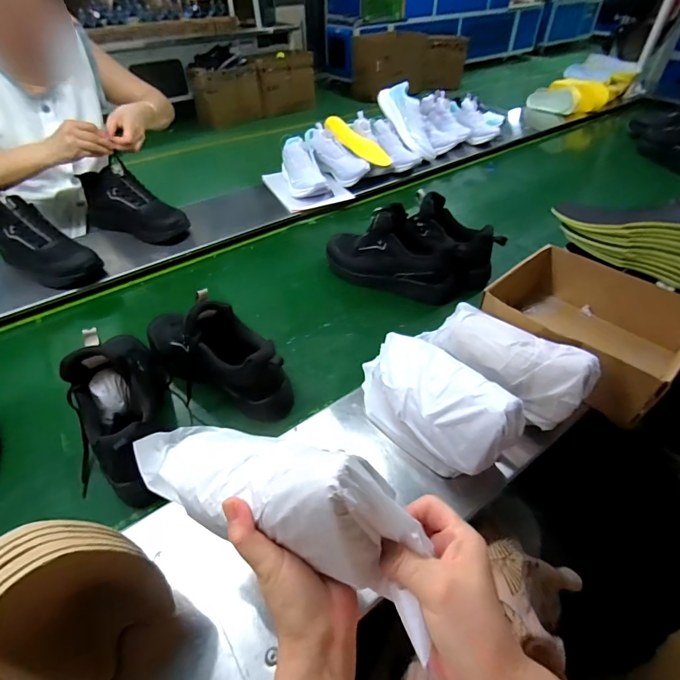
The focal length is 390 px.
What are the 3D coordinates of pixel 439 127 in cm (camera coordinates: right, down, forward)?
(32.4, -69.3, 126.4)

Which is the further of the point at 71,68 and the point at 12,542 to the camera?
the point at 71,68

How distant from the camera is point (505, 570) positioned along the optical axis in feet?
1.551

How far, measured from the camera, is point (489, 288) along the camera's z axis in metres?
0.615

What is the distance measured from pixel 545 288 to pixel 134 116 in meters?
0.920

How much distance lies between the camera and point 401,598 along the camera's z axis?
0.260 meters

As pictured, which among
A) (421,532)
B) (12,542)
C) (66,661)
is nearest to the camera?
(421,532)

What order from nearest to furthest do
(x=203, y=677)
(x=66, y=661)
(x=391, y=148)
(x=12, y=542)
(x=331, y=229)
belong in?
(x=12, y=542), (x=66, y=661), (x=203, y=677), (x=331, y=229), (x=391, y=148)

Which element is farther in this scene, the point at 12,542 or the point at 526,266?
the point at 526,266

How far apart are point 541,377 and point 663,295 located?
310mm

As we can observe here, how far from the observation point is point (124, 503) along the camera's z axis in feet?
1.671

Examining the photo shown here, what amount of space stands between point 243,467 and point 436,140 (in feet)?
3.885

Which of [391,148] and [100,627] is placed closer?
[100,627]

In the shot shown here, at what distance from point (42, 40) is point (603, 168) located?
73.90 inches

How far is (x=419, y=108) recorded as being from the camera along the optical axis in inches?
44.60

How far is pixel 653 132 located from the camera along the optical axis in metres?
1.240

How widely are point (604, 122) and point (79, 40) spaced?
1836 millimetres

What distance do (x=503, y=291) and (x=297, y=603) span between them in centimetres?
54.8

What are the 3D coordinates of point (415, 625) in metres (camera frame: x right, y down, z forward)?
(0.049, 0.184, 0.250)

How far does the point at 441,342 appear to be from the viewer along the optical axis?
1.873 feet

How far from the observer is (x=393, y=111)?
1.151 meters

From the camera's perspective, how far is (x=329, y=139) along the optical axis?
41.81 inches

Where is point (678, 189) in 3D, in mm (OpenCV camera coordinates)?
(1012, -450, 1161)
